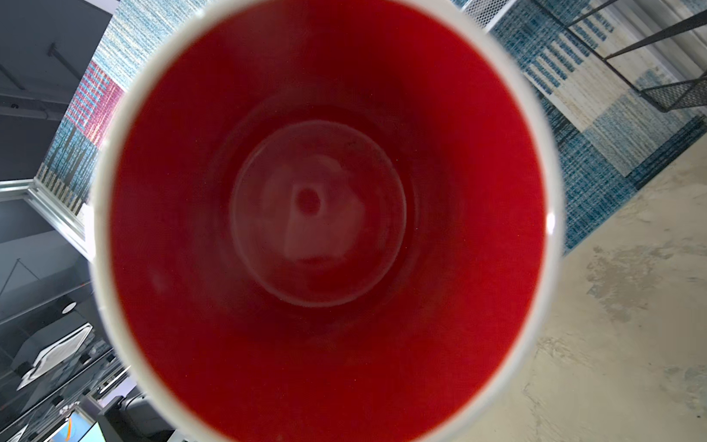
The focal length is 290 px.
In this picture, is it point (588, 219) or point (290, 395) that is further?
point (588, 219)

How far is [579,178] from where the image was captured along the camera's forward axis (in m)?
0.576

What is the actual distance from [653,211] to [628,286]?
0.129 metres

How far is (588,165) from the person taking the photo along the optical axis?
57.0 centimetres

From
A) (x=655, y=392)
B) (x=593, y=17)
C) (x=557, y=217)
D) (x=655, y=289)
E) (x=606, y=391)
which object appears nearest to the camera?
(x=557, y=217)

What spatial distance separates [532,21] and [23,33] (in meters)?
3.134

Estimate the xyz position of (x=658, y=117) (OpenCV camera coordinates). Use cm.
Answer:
(51.3, -16.5, 55.0)

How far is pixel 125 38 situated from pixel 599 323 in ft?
3.058

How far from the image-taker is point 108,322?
0.049 m

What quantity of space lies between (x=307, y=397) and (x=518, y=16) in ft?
2.164

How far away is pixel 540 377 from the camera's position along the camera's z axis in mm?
412

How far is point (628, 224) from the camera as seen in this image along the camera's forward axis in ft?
1.564

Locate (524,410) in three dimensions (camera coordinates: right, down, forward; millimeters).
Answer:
(215, 226, 398)

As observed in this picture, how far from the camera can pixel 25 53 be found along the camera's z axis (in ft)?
6.292

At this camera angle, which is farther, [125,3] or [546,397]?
[125,3]

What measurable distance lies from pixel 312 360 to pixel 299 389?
0.012m

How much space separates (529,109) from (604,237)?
1.850 ft

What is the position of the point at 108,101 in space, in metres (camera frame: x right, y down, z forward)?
(-0.538, -0.246, 0.588)

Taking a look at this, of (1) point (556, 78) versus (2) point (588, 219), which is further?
(2) point (588, 219)

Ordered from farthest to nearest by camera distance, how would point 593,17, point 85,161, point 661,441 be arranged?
point 85,161, point 593,17, point 661,441

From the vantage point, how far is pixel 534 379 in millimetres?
417

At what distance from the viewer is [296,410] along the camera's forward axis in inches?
2.64

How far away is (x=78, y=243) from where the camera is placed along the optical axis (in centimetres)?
63.1
